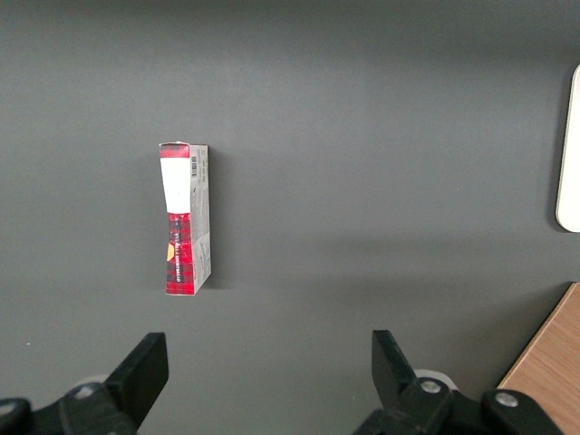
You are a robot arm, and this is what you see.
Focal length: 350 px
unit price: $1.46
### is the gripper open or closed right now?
open

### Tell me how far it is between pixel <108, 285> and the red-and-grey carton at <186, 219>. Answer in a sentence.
The 3D distance between pixel <108, 285> and the red-and-grey carton at <186, 219> comes to 0.232 m.

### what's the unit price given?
$1.46

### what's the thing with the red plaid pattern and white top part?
a small cardboard box

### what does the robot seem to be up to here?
probably reaching to pick something up

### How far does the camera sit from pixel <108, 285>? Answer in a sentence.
From the viewpoint of this photo, pixel <108, 285> is 0.575 m away.

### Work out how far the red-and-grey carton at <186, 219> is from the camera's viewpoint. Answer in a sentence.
Along the camera's viewing axis, the red-and-grey carton at <186, 219> is 0.452 m out.

